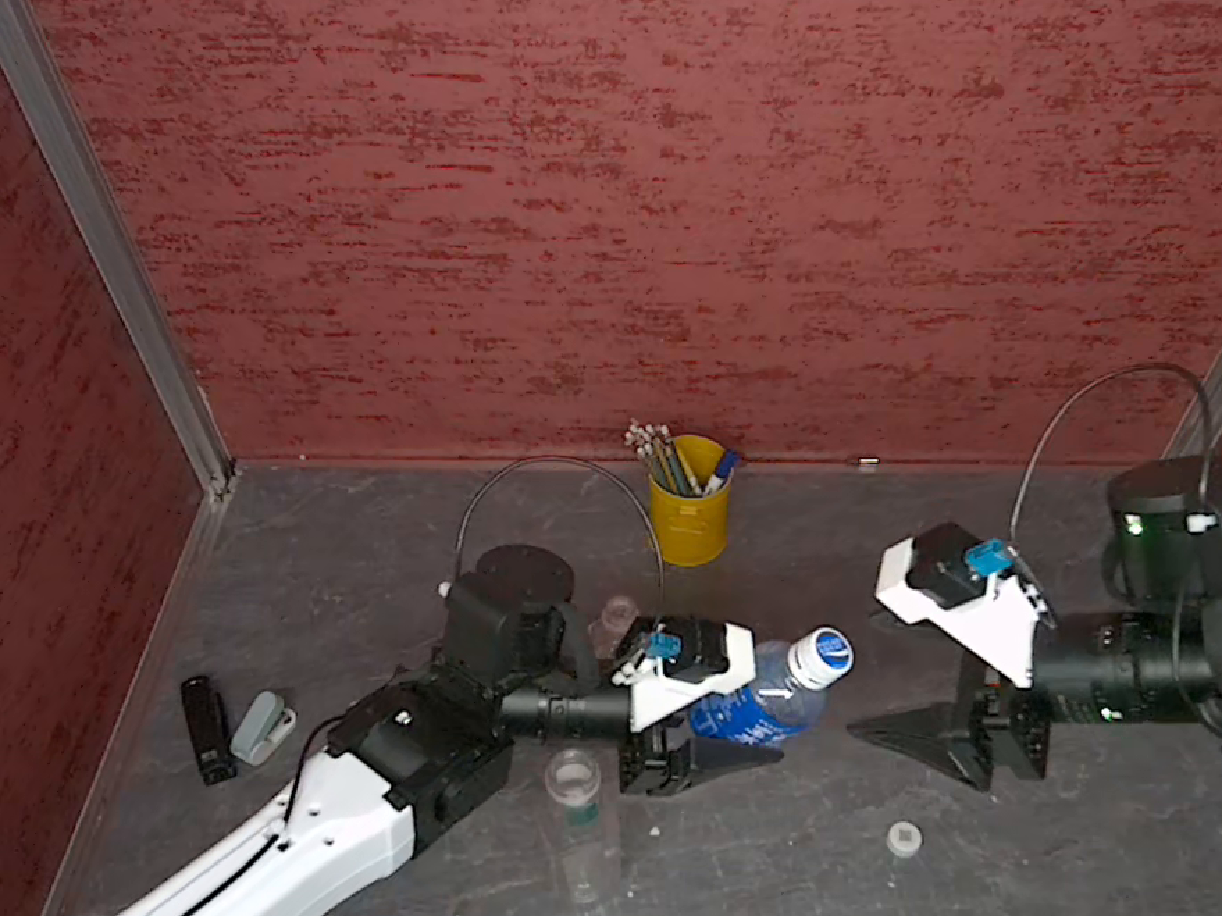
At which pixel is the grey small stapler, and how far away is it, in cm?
(269, 724), 97.0 cm
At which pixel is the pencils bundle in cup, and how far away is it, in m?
(659, 451), 1.016 m
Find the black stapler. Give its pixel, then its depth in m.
(207, 720), 0.971 m
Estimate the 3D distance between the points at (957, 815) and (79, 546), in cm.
88.8
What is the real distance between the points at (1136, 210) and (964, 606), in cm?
71.6
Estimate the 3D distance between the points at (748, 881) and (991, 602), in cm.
51.6
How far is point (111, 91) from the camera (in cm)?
91.2
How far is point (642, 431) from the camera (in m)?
1.020
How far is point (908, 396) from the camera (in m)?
1.191
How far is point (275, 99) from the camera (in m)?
0.913
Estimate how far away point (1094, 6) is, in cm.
84.9
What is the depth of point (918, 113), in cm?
91.8
